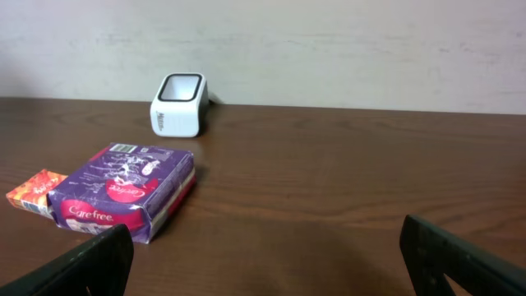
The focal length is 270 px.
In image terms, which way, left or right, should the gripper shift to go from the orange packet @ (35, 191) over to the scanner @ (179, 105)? right
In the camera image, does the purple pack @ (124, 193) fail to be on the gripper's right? yes
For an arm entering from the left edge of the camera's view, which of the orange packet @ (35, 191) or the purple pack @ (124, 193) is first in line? the orange packet
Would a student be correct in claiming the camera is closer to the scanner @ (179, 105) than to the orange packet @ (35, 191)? no
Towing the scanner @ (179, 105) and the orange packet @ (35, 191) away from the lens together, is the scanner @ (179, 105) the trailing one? no
